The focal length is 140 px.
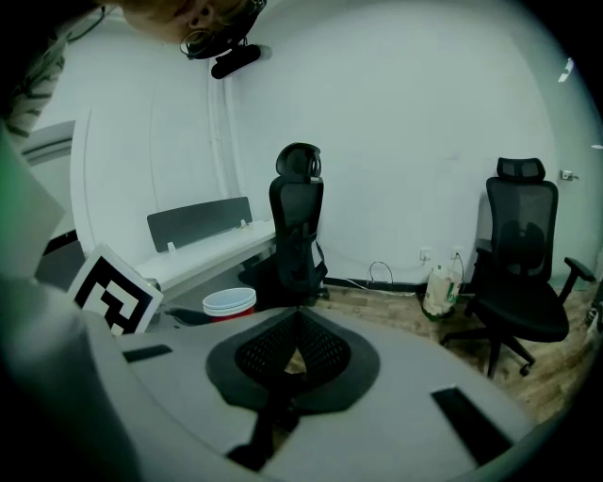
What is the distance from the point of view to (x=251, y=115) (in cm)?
108.1

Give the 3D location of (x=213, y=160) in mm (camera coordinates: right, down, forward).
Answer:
(-732, -659, 1014)

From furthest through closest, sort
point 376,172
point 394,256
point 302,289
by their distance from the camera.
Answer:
point 394,256
point 376,172
point 302,289

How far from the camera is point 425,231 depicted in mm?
840

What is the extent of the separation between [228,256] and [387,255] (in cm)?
110.4

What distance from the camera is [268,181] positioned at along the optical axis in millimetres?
1230

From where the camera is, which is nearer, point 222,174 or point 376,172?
point 376,172

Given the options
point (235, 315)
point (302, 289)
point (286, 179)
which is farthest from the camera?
point (302, 289)

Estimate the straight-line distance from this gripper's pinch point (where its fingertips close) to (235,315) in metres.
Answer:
0.095

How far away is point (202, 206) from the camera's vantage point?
2.822 feet

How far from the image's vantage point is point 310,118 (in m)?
0.925

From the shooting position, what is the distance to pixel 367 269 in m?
1.148

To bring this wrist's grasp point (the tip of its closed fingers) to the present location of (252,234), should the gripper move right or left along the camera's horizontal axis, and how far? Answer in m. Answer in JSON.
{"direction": "left", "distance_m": 0.242}

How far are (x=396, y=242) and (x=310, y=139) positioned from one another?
3.395 feet

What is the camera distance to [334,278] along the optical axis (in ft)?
4.345

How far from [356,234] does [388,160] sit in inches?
23.65

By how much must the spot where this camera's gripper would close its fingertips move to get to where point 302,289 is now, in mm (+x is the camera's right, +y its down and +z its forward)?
(23, 230, 655)

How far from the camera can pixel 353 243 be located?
1.131m

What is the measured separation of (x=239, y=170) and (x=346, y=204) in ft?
3.262

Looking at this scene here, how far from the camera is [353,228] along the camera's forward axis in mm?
1091

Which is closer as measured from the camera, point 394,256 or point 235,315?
point 235,315

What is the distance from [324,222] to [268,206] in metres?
0.535

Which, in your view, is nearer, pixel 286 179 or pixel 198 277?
pixel 198 277

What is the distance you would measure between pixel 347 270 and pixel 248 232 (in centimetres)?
91.0

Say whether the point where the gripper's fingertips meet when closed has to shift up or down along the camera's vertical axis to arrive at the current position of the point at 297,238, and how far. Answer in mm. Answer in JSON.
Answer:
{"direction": "up", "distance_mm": 51}

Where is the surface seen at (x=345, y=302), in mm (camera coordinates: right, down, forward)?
(381, 544, 1115)

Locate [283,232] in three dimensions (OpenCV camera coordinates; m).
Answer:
(-0.078, -0.024, 0.653)
